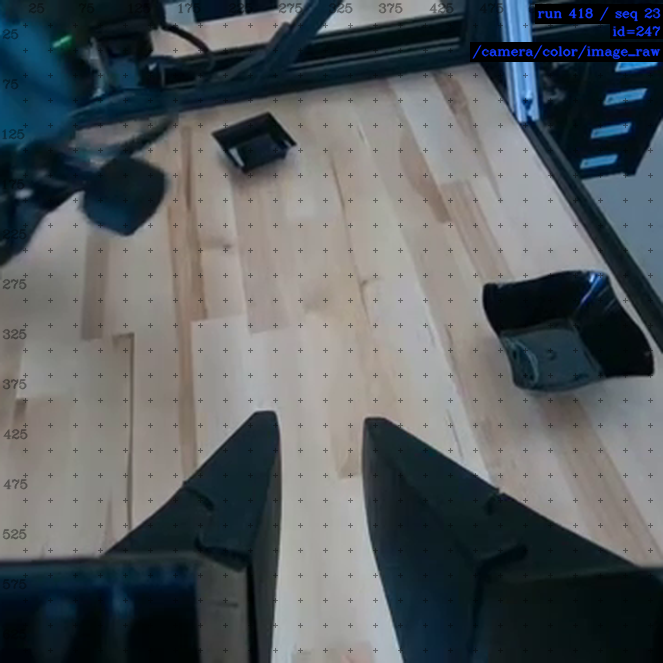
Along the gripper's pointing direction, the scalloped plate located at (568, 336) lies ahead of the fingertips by 28.4 cm.
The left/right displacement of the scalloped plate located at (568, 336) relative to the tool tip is 19.0 cm right.
